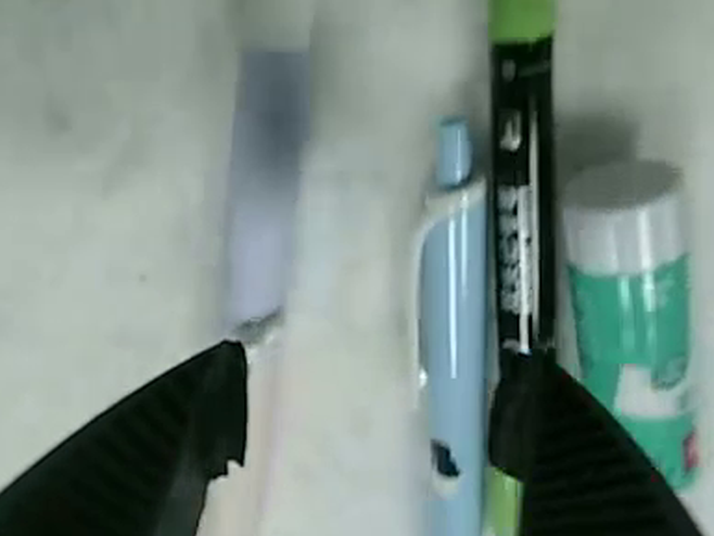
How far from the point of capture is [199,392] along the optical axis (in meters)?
0.119

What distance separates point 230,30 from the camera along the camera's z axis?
5.68 inches

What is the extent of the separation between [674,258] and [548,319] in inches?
0.97

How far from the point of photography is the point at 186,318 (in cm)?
17.0

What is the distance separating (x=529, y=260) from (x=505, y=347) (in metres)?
0.019

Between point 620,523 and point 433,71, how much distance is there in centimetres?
8.3

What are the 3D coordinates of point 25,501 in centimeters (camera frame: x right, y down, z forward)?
(-3.8, 2.7, 9.5)

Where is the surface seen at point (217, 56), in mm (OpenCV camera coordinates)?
(-25, -37, 146)

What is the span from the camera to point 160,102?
0.493ft

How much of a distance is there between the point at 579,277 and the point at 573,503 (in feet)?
0.187

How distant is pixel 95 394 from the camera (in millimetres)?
179

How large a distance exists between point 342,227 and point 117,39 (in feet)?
0.176

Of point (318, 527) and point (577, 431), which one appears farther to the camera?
point (318, 527)

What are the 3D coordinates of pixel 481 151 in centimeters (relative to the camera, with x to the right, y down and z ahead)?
(2.2, -2.1, 15.3)

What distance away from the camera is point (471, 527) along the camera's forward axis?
7.10 inches

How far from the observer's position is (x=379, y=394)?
17.9 centimetres

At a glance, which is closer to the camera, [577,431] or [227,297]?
[577,431]

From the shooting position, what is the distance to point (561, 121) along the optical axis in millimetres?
152

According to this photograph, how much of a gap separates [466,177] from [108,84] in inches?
2.63

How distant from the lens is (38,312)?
170 mm

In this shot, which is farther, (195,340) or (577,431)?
(195,340)
